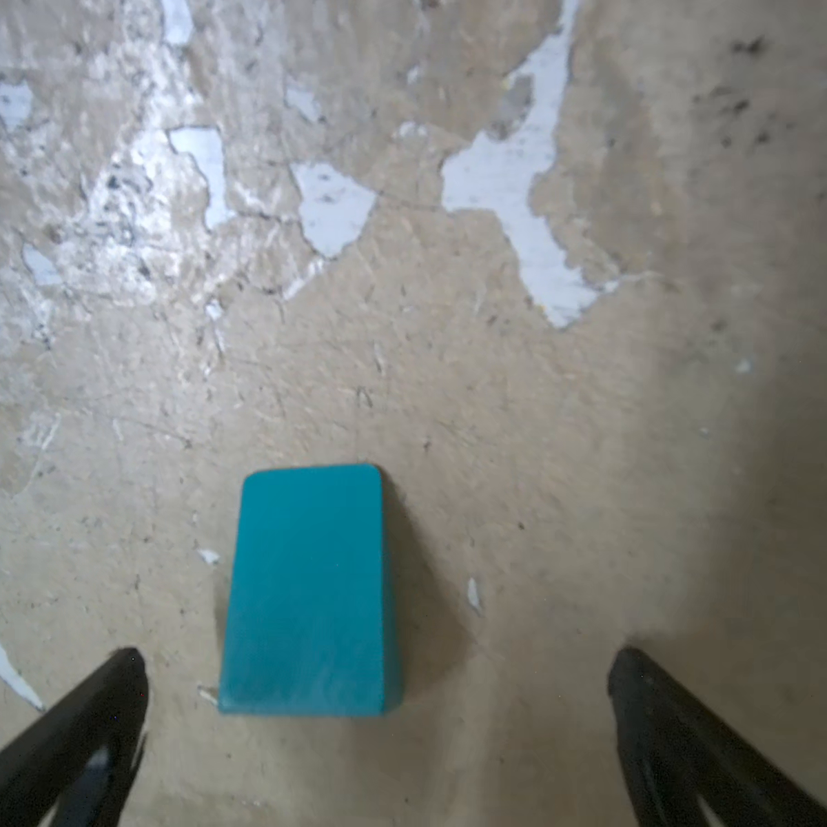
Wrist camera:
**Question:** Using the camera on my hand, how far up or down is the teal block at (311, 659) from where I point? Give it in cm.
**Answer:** 1.3 up

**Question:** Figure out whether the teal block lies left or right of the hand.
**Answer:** left

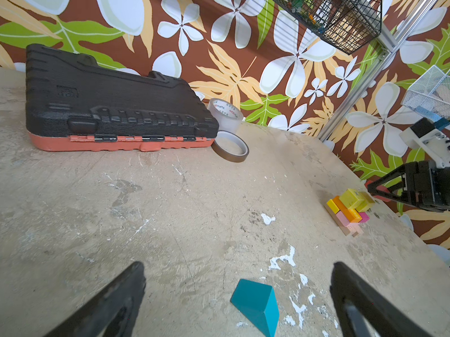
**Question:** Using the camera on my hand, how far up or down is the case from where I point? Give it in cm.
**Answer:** 4.1 up

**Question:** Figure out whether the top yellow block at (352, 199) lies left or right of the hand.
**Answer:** right

